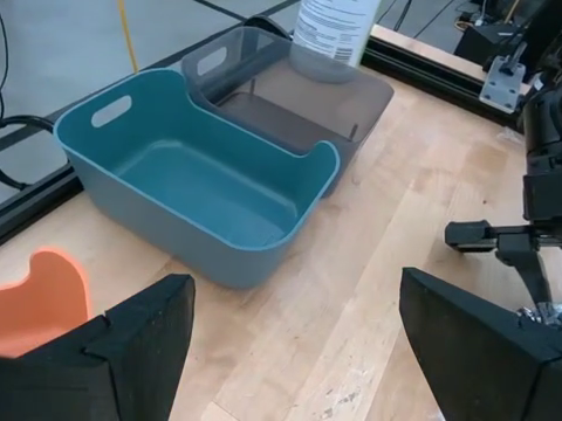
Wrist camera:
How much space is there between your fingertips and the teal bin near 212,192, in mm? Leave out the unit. 269
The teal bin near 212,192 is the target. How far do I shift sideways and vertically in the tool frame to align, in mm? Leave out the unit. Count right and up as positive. (-58, -50)
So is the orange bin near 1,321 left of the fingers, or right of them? left
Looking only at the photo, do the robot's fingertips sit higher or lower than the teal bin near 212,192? lower
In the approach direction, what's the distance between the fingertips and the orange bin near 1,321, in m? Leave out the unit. 0.103
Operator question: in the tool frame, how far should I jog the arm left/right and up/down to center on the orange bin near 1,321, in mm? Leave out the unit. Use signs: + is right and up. (-174, -89)
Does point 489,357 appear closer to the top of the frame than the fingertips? no
